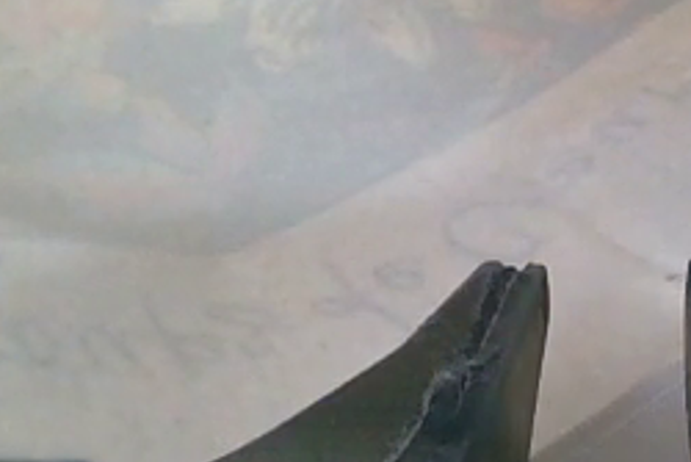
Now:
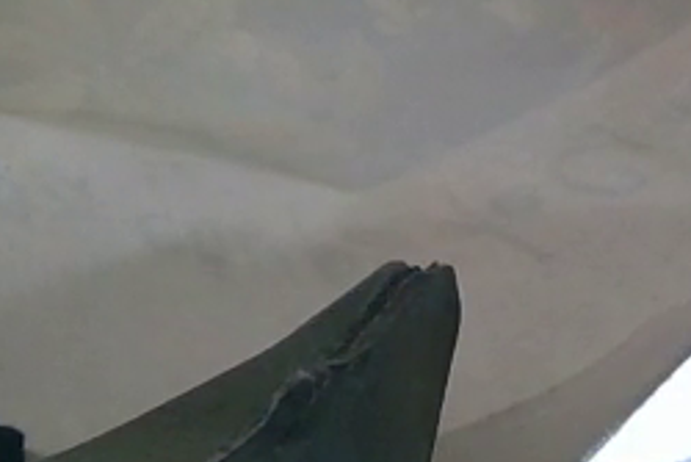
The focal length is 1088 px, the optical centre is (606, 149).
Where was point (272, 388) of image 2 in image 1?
on the gripper
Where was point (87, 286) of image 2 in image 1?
out of view
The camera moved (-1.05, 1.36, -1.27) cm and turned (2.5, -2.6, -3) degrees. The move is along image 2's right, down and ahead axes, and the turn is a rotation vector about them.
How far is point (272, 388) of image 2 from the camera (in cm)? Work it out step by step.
Match in image 1: it moves with the camera, so can't triangulate
Depth by eye ≈ 9.6 cm
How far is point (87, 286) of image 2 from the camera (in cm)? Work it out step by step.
Match in image 1: out of view, so can't triangulate
Depth by eye ≈ 16.5 cm
